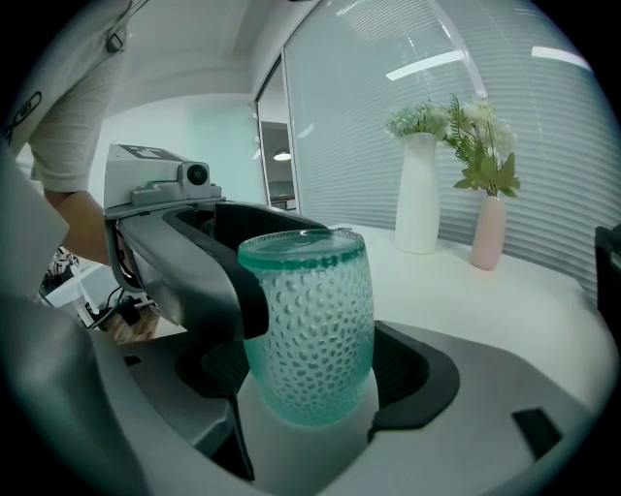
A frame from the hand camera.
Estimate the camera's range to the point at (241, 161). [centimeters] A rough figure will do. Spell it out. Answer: one hundred sixty-three centimetres
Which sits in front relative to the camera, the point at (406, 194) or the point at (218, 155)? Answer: the point at (406, 194)
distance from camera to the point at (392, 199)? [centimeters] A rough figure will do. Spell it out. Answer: fifty-four centimetres
